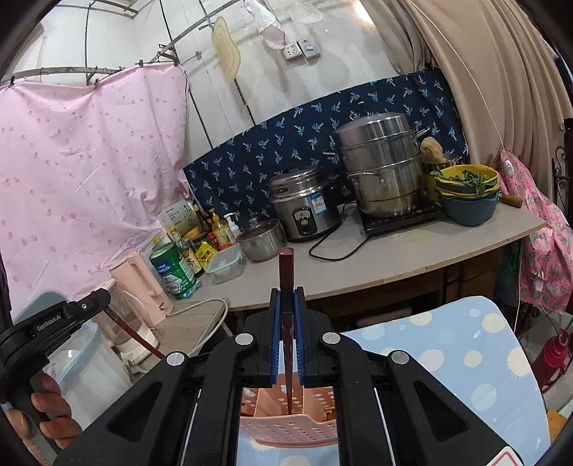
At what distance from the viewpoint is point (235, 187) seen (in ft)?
3.755

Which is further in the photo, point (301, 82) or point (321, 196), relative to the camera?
point (301, 82)

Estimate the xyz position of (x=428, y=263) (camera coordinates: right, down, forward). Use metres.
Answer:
(0.351, 0.057, 0.472)

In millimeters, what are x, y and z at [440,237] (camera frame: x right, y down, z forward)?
(448, -10, 540)

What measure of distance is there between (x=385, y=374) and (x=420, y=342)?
14.64 inches

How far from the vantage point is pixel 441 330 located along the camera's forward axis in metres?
0.325

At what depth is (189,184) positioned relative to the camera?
1168 millimetres

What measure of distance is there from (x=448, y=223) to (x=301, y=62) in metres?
1.011

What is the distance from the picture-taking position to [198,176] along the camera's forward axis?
3.736ft

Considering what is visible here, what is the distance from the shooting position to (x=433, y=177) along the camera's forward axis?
0.581 meters

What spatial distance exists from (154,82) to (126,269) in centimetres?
99.2

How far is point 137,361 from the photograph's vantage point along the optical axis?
1.430 feet

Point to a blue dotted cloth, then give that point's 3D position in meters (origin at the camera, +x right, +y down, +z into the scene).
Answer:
[448,351], at (0.282, 0.196, 0.279)

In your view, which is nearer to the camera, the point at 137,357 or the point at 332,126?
the point at 137,357

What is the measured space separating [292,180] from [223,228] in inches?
17.29

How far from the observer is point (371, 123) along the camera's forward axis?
53.9 cm

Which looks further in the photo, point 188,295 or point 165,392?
point 188,295

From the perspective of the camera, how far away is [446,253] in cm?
47.1
